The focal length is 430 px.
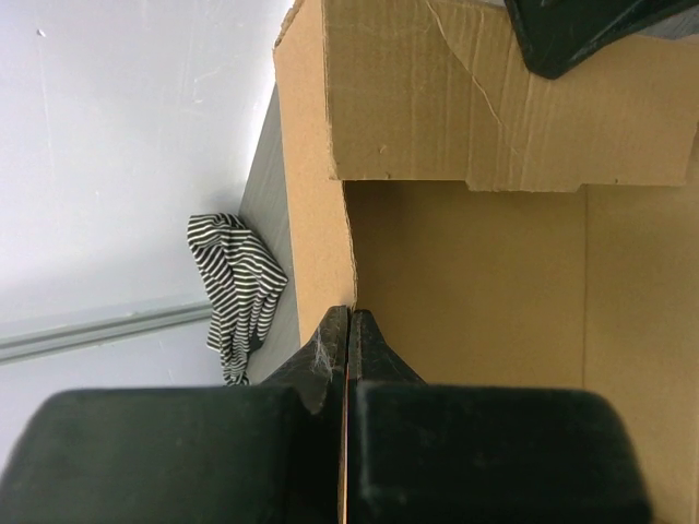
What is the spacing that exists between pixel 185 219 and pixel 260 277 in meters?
0.174

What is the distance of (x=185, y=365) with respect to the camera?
751 millimetres

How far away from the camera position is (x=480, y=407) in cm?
3.4

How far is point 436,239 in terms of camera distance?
0.760 feet

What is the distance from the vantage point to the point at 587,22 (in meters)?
0.126

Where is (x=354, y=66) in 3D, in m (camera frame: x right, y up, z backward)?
(0.001, 0.062, -0.134)

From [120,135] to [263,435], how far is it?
562mm

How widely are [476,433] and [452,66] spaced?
139 millimetres

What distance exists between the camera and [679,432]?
0.240 meters

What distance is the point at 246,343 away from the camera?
646 mm

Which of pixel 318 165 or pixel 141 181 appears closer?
pixel 318 165

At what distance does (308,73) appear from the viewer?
0.147m

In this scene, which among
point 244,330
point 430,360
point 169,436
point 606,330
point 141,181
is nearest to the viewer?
point 169,436

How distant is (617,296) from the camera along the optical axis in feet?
0.845

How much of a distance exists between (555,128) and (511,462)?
0.160m

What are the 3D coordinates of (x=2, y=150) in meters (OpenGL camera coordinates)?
(-0.370, 0.121, -0.450)

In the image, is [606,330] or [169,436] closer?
[169,436]

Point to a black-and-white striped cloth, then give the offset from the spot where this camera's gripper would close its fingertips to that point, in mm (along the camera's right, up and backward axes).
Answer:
(234, 278), offset (-165, -4, -468)
